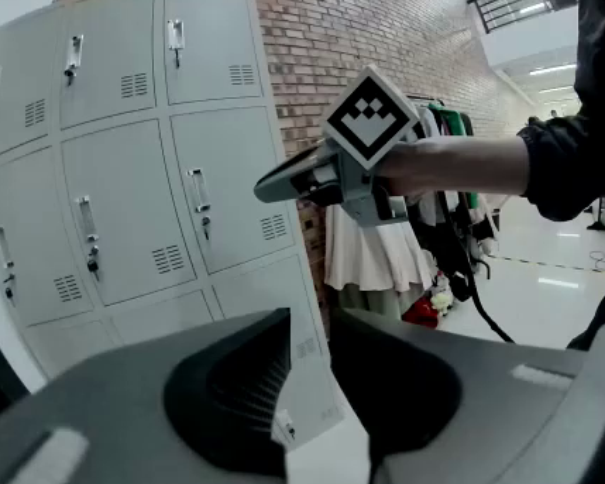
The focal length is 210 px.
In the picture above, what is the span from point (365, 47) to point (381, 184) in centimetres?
156.6

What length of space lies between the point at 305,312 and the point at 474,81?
3.491 m

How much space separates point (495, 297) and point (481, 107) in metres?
2.561

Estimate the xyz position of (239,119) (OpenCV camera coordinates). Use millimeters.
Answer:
(-174, -323, 499)

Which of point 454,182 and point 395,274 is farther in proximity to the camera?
point 395,274

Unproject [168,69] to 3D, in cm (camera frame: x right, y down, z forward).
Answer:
(-35.1, -42.2, 38.6)

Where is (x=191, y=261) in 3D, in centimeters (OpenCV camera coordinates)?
(-28.8, 5.6, 52.5)

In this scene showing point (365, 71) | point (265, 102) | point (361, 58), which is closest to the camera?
point (365, 71)

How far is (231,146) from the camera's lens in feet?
1.666

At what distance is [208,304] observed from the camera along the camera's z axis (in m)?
0.562

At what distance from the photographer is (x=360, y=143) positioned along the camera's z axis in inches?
6.43

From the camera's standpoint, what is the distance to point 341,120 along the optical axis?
0.156m

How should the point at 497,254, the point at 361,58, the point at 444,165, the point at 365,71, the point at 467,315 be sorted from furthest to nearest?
the point at 497,254 → the point at 467,315 → the point at 361,58 → the point at 444,165 → the point at 365,71

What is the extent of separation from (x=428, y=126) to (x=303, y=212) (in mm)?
755

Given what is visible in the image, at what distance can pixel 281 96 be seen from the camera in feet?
2.996

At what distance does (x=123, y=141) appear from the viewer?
0.387m

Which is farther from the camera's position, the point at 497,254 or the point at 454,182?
the point at 497,254

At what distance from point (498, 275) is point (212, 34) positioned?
2392 millimetres

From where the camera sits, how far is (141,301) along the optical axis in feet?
1.571

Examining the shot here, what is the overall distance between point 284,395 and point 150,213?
2.509ft

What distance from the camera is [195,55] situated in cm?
40.3

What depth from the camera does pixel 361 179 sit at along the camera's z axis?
0.613 ft

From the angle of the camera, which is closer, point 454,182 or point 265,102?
point 454,182
